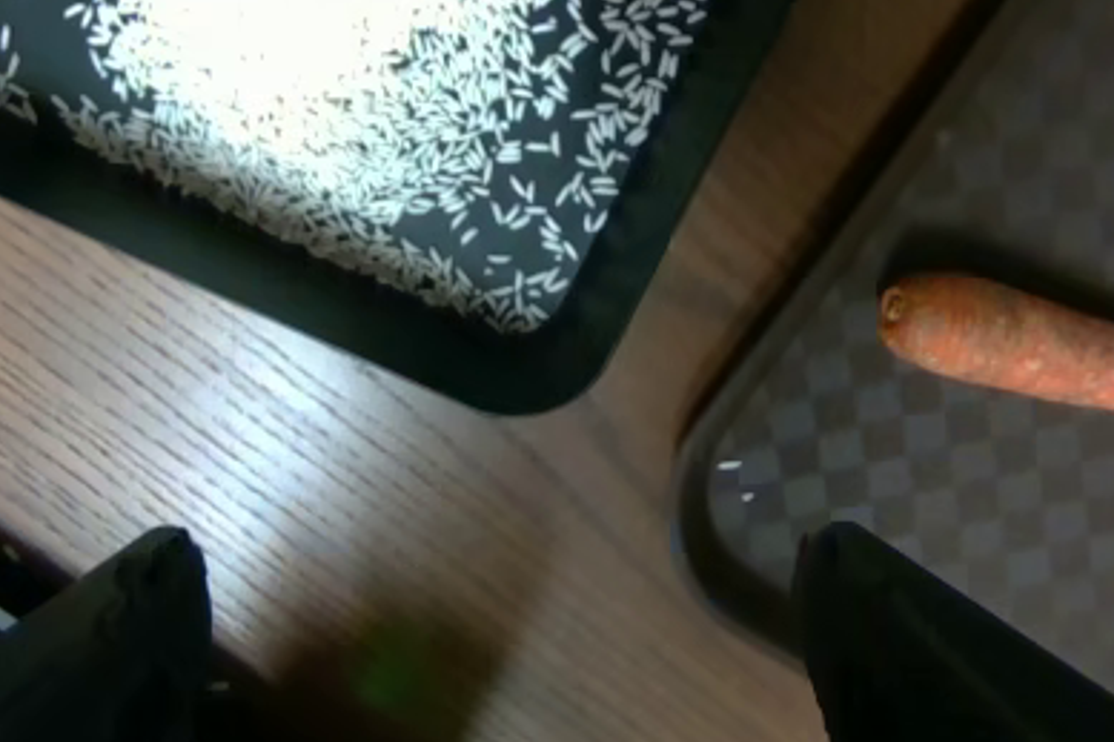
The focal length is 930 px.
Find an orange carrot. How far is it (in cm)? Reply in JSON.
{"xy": [966, 328], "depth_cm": 23.9}
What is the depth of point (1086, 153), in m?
0.256
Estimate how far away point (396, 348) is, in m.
0.246
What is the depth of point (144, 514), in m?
0.286
